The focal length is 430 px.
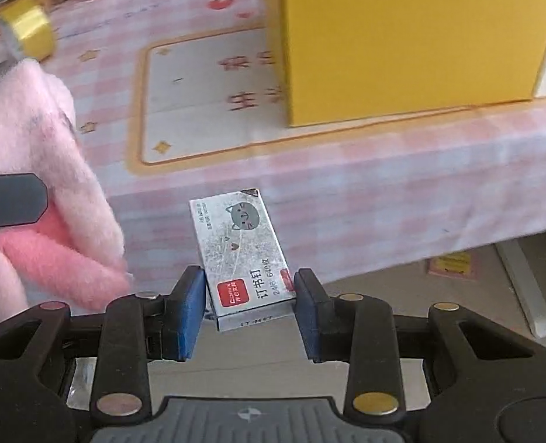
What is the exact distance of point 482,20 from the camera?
27.7 centimetres

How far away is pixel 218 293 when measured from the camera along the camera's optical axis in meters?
0.133

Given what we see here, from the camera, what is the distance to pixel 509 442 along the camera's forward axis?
0.049 m

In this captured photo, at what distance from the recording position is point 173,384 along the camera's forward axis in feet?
3.119

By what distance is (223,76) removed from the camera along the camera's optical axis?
39.5cm

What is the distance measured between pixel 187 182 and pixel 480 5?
25.6 centimetres

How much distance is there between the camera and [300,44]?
28.1cm

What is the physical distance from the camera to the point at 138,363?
0.225 feet

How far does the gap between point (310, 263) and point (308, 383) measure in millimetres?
616

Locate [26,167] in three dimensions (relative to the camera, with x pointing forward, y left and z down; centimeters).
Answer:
(13.5, 8.6, -1.7)

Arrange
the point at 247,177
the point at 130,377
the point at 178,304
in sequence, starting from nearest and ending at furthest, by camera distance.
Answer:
the point at 130,377, the point at 178,304, the point at 247,177

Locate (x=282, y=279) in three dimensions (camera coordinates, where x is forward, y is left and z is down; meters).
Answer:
(0.136, -0.003, 0.018)

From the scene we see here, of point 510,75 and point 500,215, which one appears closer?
point 510,75

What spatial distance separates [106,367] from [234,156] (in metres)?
0.273

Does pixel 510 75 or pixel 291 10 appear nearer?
pixel 291 10

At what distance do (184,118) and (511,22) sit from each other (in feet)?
0.936

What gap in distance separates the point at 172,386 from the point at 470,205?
805mm

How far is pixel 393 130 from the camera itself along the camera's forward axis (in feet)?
1.098

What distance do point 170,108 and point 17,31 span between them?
0.219 m

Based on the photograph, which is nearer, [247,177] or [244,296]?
[244,296]

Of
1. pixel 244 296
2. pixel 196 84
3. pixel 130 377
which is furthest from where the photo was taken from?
pixel 196 84

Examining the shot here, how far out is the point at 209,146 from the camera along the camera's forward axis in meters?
0.337

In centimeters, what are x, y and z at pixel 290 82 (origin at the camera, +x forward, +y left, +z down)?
(30.6, -1.3, -10.1)
